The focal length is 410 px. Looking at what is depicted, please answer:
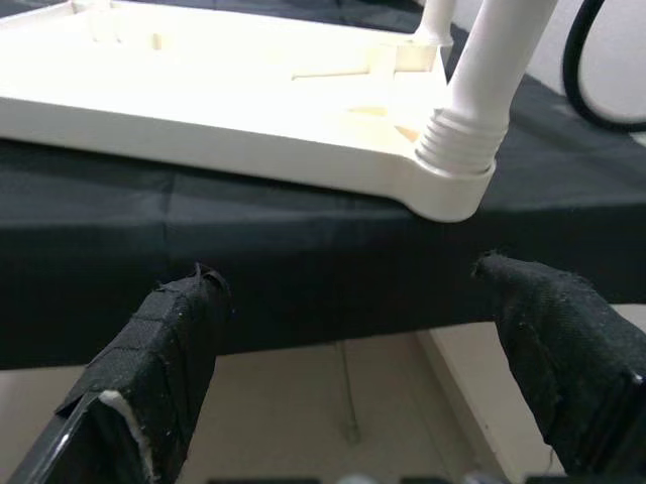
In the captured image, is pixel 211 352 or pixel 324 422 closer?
pixel 211 352

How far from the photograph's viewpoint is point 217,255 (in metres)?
0.243

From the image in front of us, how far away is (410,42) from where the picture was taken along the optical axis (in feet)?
1.515

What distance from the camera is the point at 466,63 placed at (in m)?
0.219

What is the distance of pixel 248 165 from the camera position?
0.271 metres

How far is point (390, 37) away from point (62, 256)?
15.46 inches

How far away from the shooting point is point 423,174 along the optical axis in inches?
9.84

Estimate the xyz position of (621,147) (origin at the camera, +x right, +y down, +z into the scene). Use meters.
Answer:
(0.270, -0.089, 0.371)

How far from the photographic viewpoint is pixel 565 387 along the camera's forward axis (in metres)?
0.070

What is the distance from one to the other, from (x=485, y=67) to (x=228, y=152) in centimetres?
16.0

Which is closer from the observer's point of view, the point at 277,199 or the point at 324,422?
the point at 277,199

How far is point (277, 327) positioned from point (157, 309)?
0.208 metres

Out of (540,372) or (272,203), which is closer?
(540,372)

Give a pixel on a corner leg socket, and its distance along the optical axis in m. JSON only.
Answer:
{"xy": [458, 165], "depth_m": 0.245}

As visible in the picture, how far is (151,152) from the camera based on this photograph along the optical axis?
27.4 cm

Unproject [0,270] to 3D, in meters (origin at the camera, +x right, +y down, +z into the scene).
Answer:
(-0.182, 0.015, 0.228)

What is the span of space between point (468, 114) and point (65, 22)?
1.498 ft

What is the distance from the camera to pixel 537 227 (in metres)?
0.281
